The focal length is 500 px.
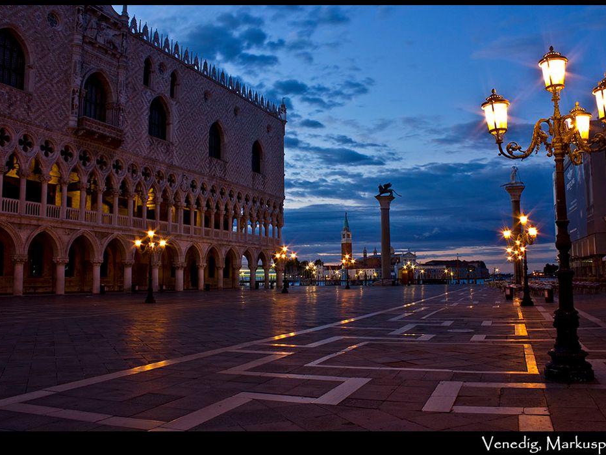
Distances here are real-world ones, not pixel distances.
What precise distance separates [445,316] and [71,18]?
28.7m

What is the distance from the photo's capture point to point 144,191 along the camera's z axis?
36632 millimetres

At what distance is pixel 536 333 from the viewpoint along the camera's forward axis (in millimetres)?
10049

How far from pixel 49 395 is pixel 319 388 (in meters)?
2.74

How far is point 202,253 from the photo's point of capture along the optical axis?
1668 inches

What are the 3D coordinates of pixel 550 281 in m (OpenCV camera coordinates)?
(18.83, 4.12, 37.57)

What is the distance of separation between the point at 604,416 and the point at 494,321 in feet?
30.9

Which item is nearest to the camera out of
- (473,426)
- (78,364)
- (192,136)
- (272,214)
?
(473,426)

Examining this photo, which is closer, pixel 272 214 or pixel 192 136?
pixel 192 136

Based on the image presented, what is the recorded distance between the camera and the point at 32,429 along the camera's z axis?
3.90 metres

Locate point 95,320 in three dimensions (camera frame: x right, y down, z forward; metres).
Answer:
(-5.67, 2.54, 13.74)

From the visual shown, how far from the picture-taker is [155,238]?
37.2m

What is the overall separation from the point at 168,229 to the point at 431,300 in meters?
22.3

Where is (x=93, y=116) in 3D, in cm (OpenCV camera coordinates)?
(-1402, -745, 3352)

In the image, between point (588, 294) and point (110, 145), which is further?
point (110, 145)

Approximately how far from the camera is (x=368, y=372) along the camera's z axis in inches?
244

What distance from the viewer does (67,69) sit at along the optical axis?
30.3 meters

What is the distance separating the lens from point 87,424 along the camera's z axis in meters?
4.02

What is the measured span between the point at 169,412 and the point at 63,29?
105 feet

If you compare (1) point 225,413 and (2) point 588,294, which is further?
(2) point 588,294

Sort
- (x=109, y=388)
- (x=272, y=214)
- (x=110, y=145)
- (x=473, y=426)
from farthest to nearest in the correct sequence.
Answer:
1. (x=272, y=214)
2. (x=110, y=145)
3. (x=109, y=388)
4. (x=473, y=426)

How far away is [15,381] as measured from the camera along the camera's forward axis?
5718 mm

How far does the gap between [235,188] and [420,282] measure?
3764 cm
